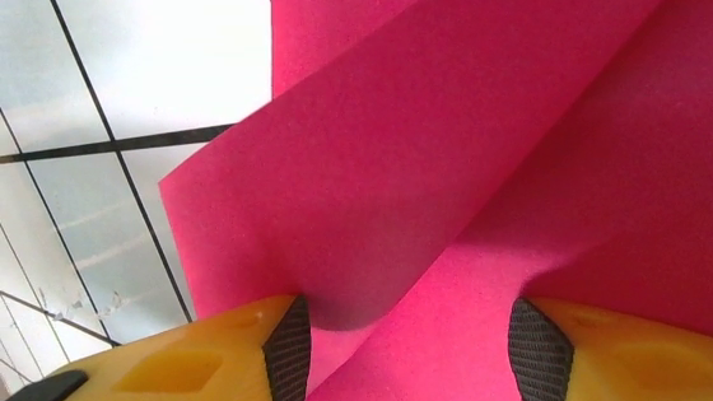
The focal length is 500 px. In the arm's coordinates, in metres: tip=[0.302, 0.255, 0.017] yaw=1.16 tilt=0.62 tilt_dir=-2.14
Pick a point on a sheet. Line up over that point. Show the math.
Sheet: at (511, 77)
Going straight down, the gripper lands at: (442, 292)
Error right in the image ≈ 0.014 m
Error up in the image ≈ 0.046 m
Image right, in the arm's axes = (cos(yaw), sin(yaw)) = (cos(1.16), sin(1.16)) = (0.399, 0.917)
Image up, in the arm's axes = (-sin(yaw), cos(yaw)) = (-0.917, 0.399)
Move = error right * image right + error up * image up = 0.014 * (0.399, 0.917) + 0.046 * (-0.917, 0.399) = (-0.037, 0.031) m
Goal = tip + move = (0.302, 0.255) + (-0.037, 0.031) = (0.265, 0.286) m
Distance to move = sqrt((-0.037)^2 + 0.031^2) = 0.048 m
Already lined up (within 0.02 m)? 0.048 >= 0.02, so no
